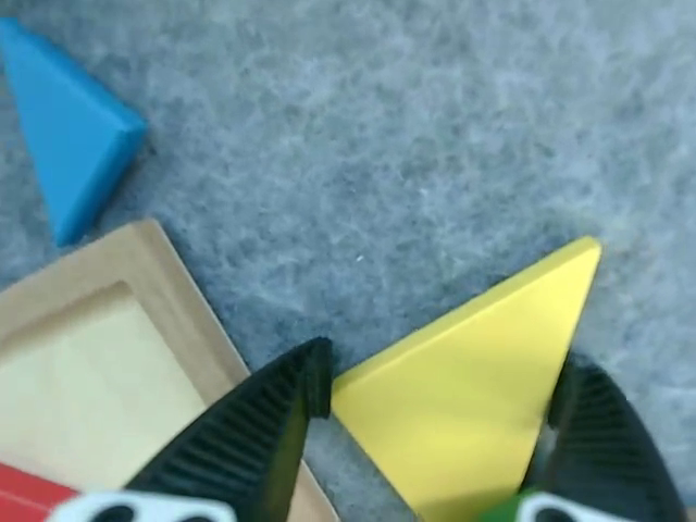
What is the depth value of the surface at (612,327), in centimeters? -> 10.8
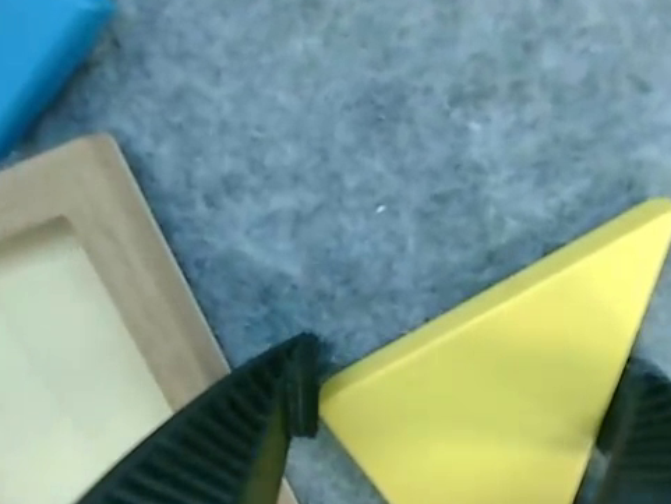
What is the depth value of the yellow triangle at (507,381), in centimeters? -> 10.6
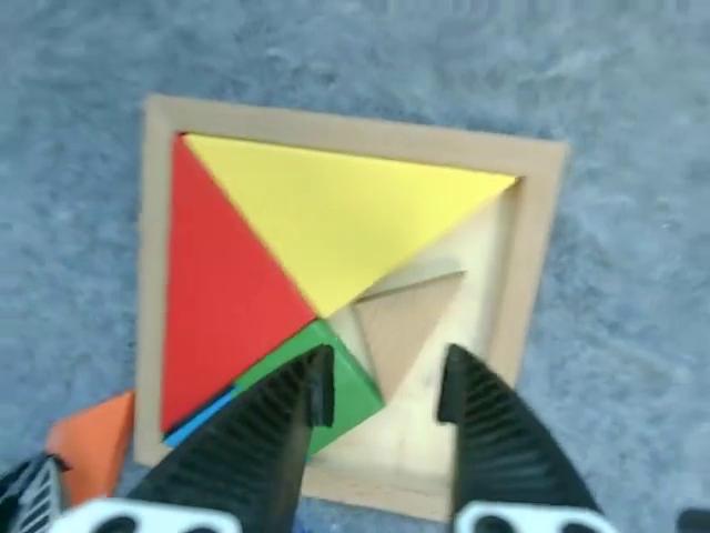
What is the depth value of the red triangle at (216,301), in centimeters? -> 15.5
